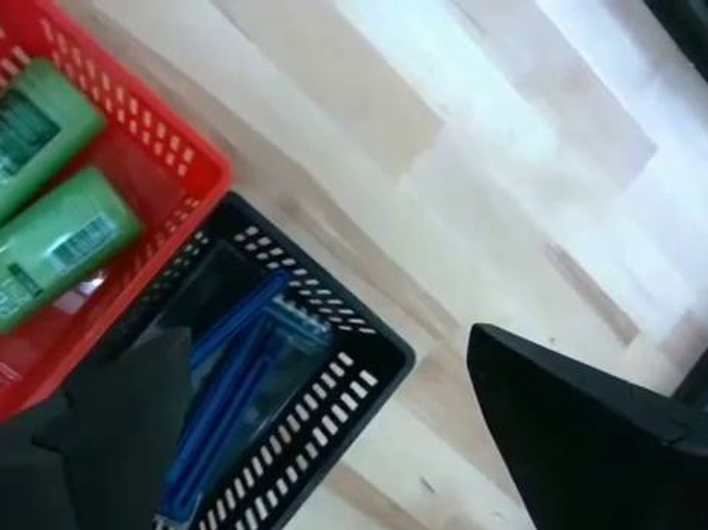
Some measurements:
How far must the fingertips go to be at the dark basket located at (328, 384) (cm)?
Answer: 14.0 centimeters.
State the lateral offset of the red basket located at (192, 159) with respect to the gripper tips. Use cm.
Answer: Left by 5.2 centimeters.
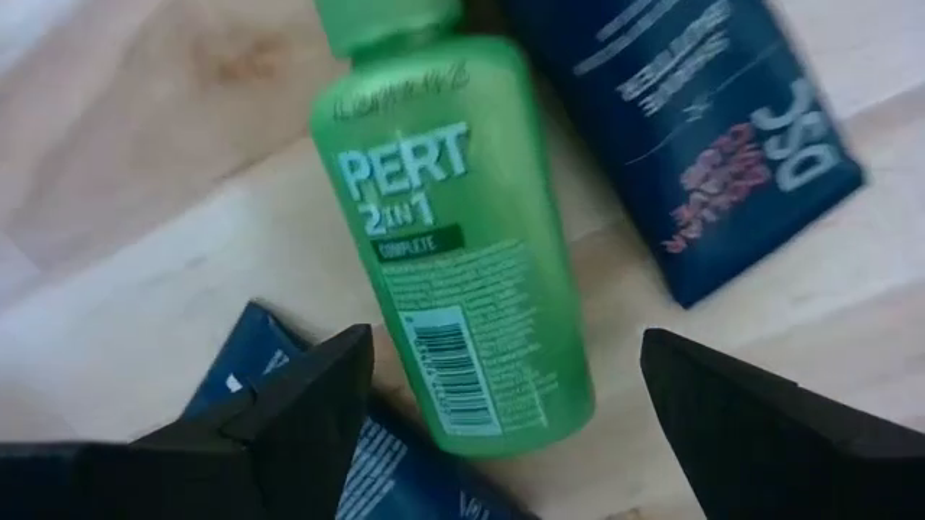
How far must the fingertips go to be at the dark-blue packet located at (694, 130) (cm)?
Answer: 5.9 centimeters.
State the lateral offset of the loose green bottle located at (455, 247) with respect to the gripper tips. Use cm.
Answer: Left by 1.2 centimeters.
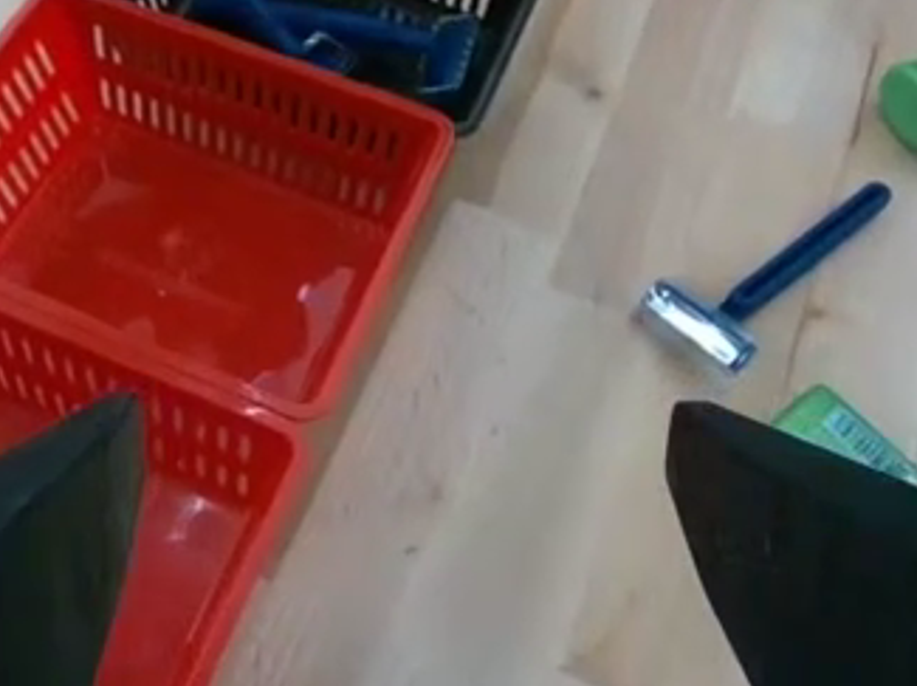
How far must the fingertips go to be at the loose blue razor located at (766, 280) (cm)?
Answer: 26.0 centimeters.
